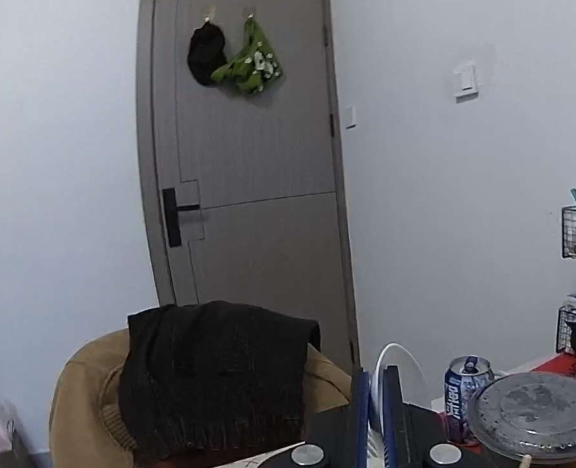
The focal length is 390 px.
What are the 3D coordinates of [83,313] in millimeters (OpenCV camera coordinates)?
(-883, 300, 1486)

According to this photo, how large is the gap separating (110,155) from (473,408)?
1549 mm

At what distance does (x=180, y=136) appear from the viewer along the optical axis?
5.137 feet

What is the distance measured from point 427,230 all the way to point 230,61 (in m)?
1.08

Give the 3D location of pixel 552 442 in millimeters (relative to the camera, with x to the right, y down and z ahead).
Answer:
(235, 189, 262)

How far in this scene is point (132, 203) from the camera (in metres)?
1.53

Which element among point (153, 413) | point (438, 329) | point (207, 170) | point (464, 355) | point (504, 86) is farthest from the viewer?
point (207, 170)

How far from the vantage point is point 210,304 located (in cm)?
63.5

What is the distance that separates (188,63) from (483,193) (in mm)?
1270

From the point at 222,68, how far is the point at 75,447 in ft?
4.66

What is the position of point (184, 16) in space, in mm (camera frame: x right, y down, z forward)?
(-499, -951, 1504)

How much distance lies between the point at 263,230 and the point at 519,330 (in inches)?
44.22

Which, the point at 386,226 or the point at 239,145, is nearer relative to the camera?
the point at 386,226

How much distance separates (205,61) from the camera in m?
1.51

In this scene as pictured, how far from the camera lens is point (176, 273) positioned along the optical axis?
1.61 m

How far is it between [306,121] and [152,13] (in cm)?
88.1

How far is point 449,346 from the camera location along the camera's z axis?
1201 millimetres

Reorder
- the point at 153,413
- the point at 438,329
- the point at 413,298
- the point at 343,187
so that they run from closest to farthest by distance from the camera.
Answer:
the point at 153,413, the point at 438,329, the point at 413,298, the point at 343,187

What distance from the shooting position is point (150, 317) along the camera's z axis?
23.83 inches

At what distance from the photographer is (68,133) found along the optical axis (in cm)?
141.3

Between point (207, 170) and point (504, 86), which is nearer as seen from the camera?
point (504, 86)

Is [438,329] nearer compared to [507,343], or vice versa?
[507,343]

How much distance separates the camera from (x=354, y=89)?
1594 millimetres
